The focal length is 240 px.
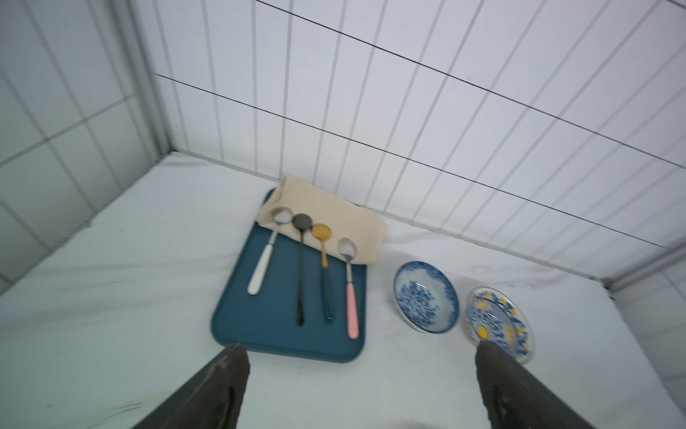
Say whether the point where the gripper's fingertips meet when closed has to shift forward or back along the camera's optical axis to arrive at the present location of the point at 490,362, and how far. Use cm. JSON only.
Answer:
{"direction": "back", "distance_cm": 2.0}

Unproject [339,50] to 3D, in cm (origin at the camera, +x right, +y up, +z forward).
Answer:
(-1.9, 25.4, 39.9)

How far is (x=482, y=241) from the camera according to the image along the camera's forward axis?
0.63 m

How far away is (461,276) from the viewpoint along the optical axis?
0.52 meters

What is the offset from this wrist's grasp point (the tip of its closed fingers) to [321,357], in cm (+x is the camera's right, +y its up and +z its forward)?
(-4.3, -14.0, 24.6)

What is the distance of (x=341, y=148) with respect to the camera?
0.51m

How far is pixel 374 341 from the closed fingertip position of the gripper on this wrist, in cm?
32.1

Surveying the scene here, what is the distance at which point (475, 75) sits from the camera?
399 mm

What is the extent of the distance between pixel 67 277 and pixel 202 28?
40.2 centimetres

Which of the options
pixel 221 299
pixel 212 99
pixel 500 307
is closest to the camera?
pixel 221 299

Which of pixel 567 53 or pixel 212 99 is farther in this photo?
pixel 212 99

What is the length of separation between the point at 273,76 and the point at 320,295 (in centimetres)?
37.4

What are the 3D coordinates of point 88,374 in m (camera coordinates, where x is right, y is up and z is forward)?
(-0.295, -0.169, 0.270)

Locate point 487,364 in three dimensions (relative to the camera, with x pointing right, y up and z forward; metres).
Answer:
(0.043, -0.045, 0.076)

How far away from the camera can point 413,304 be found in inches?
16.82

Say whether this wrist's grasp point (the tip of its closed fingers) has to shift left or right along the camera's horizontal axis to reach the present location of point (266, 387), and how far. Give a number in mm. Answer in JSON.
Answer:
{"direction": "left", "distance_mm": 109}

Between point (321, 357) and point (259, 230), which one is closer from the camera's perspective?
point (321, 357)

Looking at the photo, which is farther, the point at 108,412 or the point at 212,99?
the point at 212,99

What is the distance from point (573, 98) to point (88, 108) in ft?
2.64

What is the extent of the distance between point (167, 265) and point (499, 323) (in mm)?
556

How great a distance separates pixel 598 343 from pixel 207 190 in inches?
34.16

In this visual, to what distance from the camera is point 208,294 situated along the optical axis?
1.171 ft

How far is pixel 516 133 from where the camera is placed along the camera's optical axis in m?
0.45

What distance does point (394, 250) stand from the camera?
0.51 metres

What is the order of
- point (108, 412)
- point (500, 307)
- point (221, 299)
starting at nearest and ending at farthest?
point (108, 412), point (221, 299), point (500, 307)

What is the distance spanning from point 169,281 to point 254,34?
1.277 ft

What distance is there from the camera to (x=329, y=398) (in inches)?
12.56
